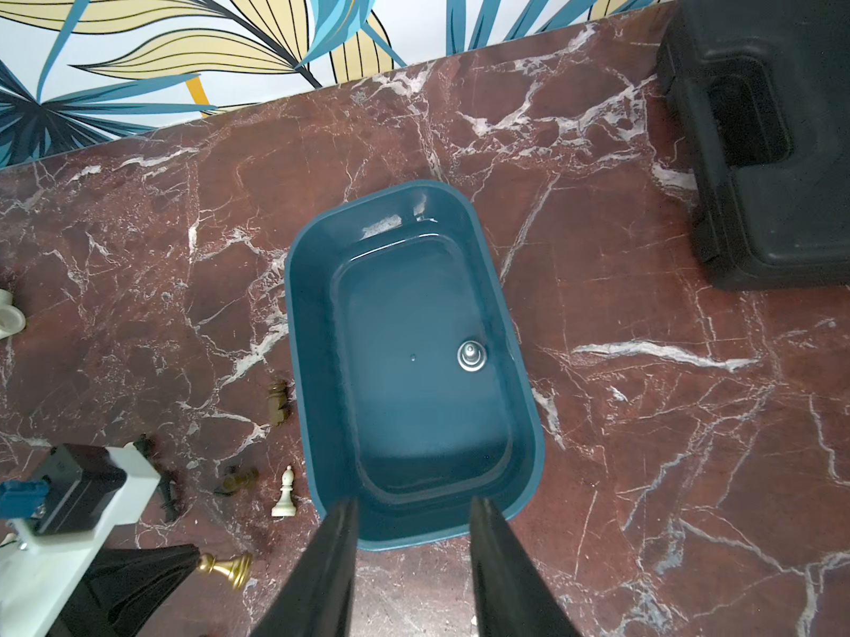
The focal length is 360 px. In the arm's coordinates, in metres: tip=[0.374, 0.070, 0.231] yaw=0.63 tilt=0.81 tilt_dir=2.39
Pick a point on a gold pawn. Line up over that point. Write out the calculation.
Gold pawn: at (234, 569)
Going straight down, the gripper lands at: (461, 468)
Gap right in the image: about -0.196 m
Gap up in the image: about -0.080 m
Image right, in the arm's axes = (cos(yaw), sin(yaw)) = (cos(0.63), sin(0.63)) = (0.808, 0.589)
Image up, in the arm's axes = (-sin(yaw), cos(yaw)) = (-0.589, 0.808)
Move = gap right * image right + gap up * image up = -0.196 * (0.808, 0.589) + (-0.080) * (-0.589, 0.808) = (-0.111, -0.180) m
Target = tip + move = (0.374, 0.070) + (-0.111, -0.180) = (0.263, -0.110) m
Length of the move = sqrt((-0.111)^2 + (-0.180)^2) = 0.211 m
Lined up before the move (within 0.02 m)? 0.211 >= 0.02, so no
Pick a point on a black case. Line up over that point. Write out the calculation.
Black case: at (797, 83)
Going straight down, the gripper lands at: (461, 468)
Gap right in the image: about 0.250 m
Gap up in the image: about 0.246 m
Image right, in the arm's axes = (cos(yaw), sin(yaw)) = (cos(0.63), sin(0.63)) = (0.808, 0.589)
Image up, in the arm's axes = (-sin(yaw), cos(yaw)) = (-0.589, 0.808)
Move = gap right * image right + gap up * image up = 0.250 * (0.808, 0.589) + 0.246 * (-0.589, 0.808) = (0.057, 0.346) m
Target = tip + move = (0.374, 0.070) + (0.057, 0.346) = (0.431, 0.416) m
Length of the move = sqrt(0.057^2 + 0.346^2) = 0.351 m
Lined up before the move (within 0.02 m)? 0.351 >= 0.02, so no
